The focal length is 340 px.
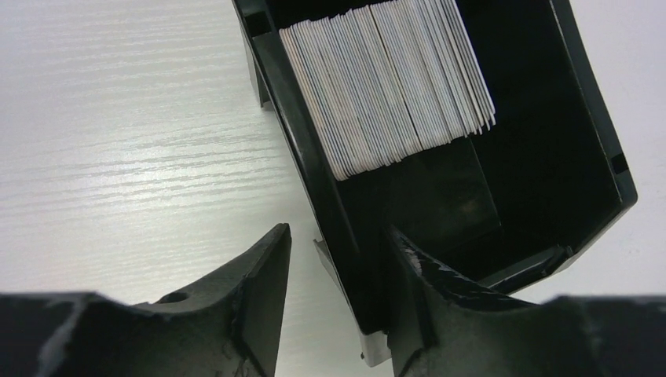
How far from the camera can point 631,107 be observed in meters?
0.231

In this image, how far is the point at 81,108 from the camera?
16.8 centimetres

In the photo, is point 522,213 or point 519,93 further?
point 522,213

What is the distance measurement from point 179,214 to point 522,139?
179 millimetres

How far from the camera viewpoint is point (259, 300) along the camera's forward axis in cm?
9.2

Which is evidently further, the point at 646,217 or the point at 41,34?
the point at 646,217

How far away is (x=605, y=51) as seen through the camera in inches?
8.99

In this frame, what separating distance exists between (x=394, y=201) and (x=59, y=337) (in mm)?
177

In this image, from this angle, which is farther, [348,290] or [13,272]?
[13,272]

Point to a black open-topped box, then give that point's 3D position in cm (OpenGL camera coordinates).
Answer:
(550, 118), at (9.4, 3.2, -15.0)

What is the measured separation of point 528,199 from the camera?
182 mm

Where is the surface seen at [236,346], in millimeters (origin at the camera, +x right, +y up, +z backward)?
(-22, -34, -72)

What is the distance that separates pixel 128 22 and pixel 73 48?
29 millimetres

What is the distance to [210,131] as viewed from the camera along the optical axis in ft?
0.590

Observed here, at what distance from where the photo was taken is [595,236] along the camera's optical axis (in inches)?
5.96

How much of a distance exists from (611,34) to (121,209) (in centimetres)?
32.4

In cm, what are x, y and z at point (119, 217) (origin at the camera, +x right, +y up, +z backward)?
(-11.1, -1.4, -17.0)

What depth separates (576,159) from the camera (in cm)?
14.6

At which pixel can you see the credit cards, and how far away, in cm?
[393,78], 11.7 cm
